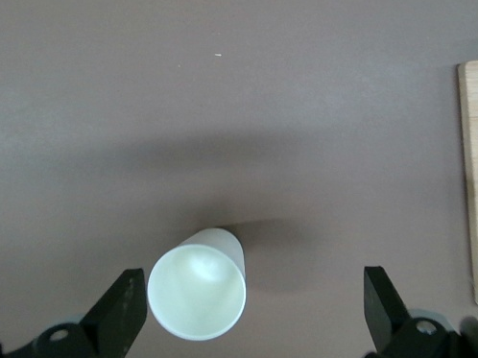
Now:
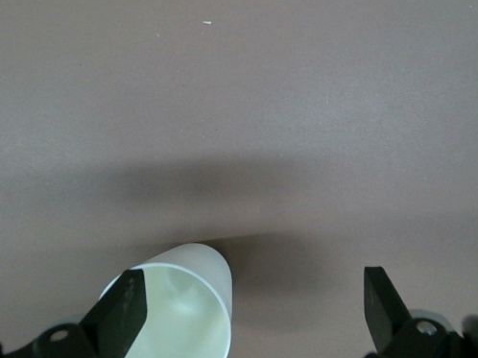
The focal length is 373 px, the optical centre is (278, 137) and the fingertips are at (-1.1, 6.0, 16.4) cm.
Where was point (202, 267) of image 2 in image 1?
[220, 244]
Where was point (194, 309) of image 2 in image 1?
[216, 275]
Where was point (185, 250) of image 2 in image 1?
[207, 233]
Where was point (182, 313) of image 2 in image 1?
[207, 278]
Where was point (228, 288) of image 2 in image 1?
[241, 259]
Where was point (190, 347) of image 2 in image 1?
[216, 303]
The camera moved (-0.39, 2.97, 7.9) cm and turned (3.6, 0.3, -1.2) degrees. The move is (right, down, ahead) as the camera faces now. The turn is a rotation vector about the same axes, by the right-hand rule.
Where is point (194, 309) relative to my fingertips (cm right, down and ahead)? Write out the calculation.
Same point in image 1: (216, 275)
Lens distortion: small
With the camera's turn undone = (216, 275) rotated by (-3.6, -0.3, 1.2) degrees = (209, 301)
Shift in x = 209 - 194 = 15 px
Pixels from centre = 209 - 278 = -69 px
Depth = (focal length × move right - pixels from centre × move ahead) / shift = (373 × (-0.39) - (-69) × 7.9) / 15 = (-145.47 - (-545.1)) / 15 = 399.63 / 15 = 26.6 cm
Right of the camera = (x - centre x) × depth / focal length = (194 - 278) × 26.6 / 373 = -6.0 cm
Down from the camera = (y - centre y) × depth / focal length = (309 - 137) × 26.6 / 373 = 12.3 cm
Offset = (right, down, depth) - fingertips = (-6.0, 12.3, 26.6) - (-1.1, 6.0, 16.4) = (-4.9, 6.3, 10.2) cm
Would closing now pinch that exact spot? no
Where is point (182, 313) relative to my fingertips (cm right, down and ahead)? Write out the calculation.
Same point in image 1: (207, 278)
Lens distortion: small
With the camera's turn undone = (207, 278) rotated by (-3.6, -0.3, 1.2) degrees = (200, 304)
Shift in x = 200 - 182 = 18 px
Pixels from centre = 200 - 278 = -78 px
Depth = (focal length × move right - pixels from centre × move ahead) / shift = (373 × (-0.39) - (-78) × 7.9) / 18 = (-145.47 - (-616.2)) / 18 = 470.73 / 18 = 26.2 cm
Right of the camera = (x - centre x) × depth / focal length = (182 - 278) × 26.2 / 373 = -6.7 cm
Down from the camera = (y - centre y) × depth / focal length = (313 - 137) × 26.2 / 373 = 12.4 cm
Offset = (right, down, depth) - fingertips = (-6.7, 12.4, 26.2) - (-1.1, 6.0, 16.4) = (-5.6, 6.4, 9.8) cm
Would closing now pinch that exact spot? no
